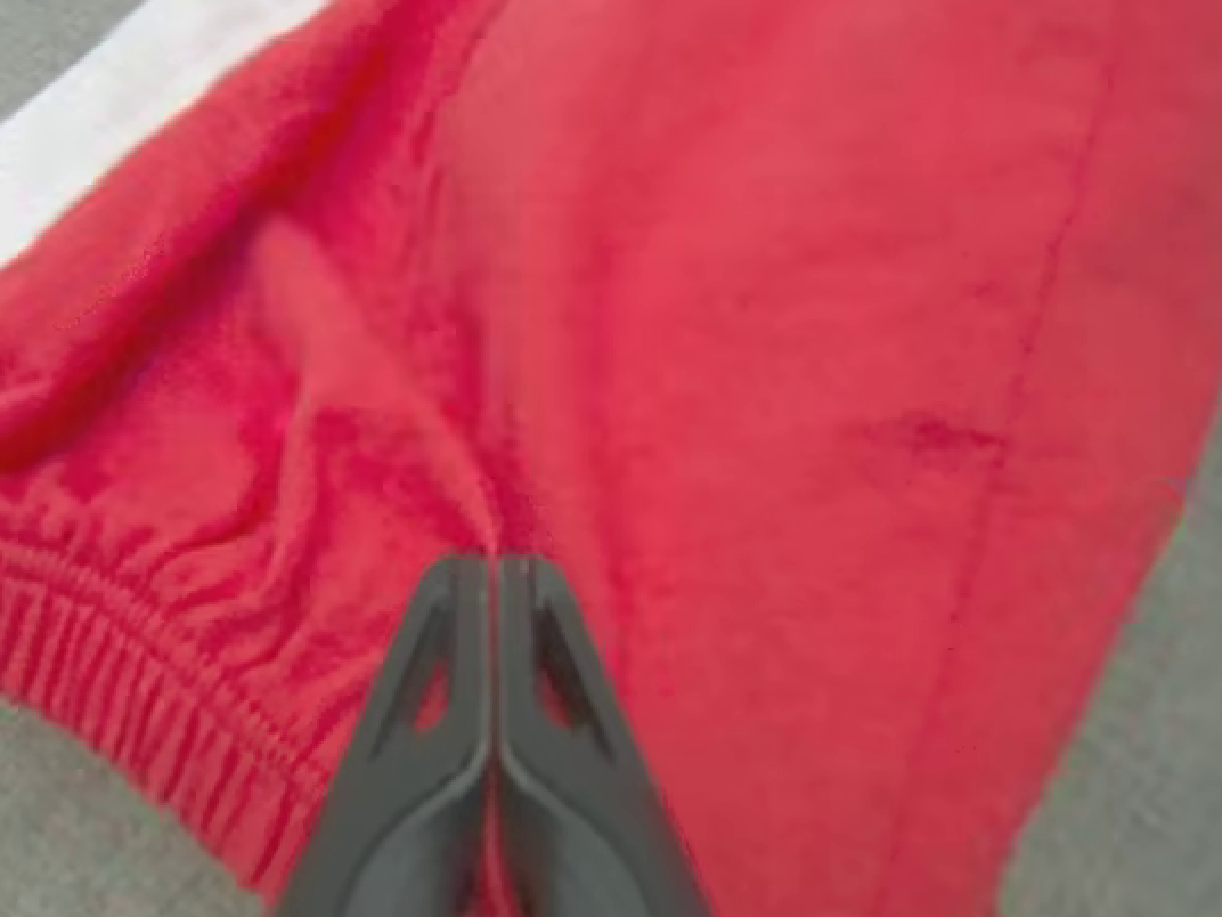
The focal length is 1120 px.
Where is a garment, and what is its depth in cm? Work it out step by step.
Location: (623, 217)
Edge pixels: (103, 41), (1186, 478)
Apparent size = sqrt((1186 - 103)**2 + (478 - 41)**2) = 1168 px
Actual size ~ 16.2 cm
Depth = focal length * actual size / apparent size = 1120 * 16.2 / 1168 = 15.5 cm
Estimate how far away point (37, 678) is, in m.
0.13
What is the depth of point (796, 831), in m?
0.11
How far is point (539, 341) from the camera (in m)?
0.13
